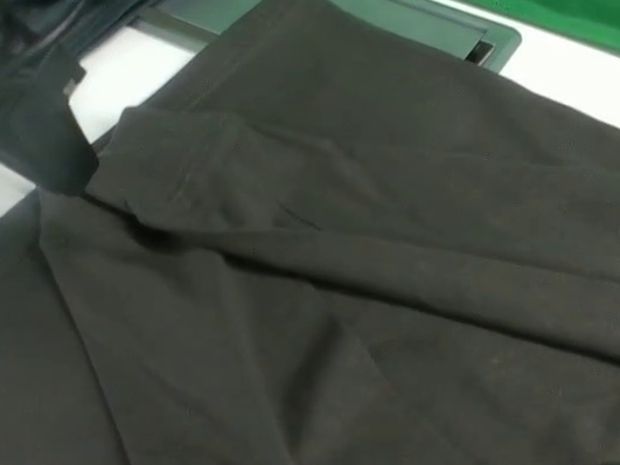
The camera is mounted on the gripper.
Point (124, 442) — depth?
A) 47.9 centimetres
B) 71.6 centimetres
A
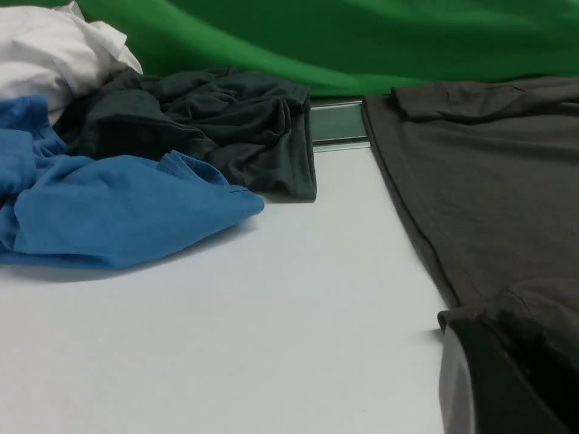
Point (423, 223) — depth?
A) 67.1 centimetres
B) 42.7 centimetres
B
